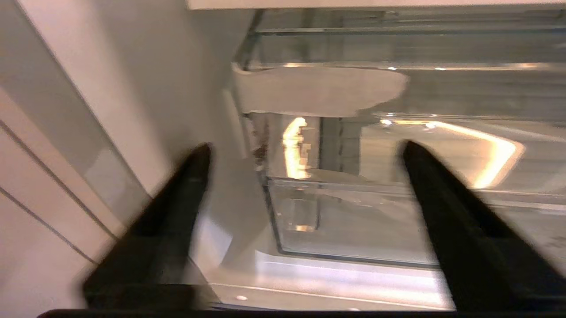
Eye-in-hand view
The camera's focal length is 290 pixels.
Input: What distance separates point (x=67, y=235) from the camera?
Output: 0.251 metres.
